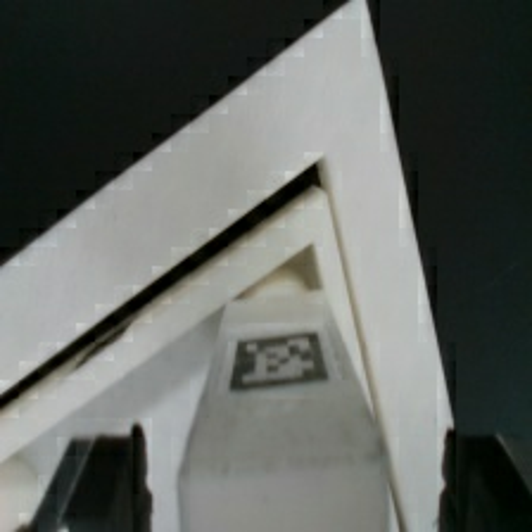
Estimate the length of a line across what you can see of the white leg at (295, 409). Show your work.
Actual size ≈ 3.1 cm
Opposite edges: (200, 409), (371, 409)
Apparent size = 371 − 200 = 171 px
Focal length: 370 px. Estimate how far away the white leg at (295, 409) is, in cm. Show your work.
Depth = focal length × actual size ÷ apparent size = 370 × 3.1 ÷ 171 = 6.7 cm
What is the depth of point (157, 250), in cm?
11.0
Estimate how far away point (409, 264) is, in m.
0.11
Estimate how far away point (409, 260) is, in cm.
11.1
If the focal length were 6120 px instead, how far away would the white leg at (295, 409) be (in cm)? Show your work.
Depth = focal length × actual size ÷ apparent size = 6120 × 3.1 ÷ 171 = 110.9 cm
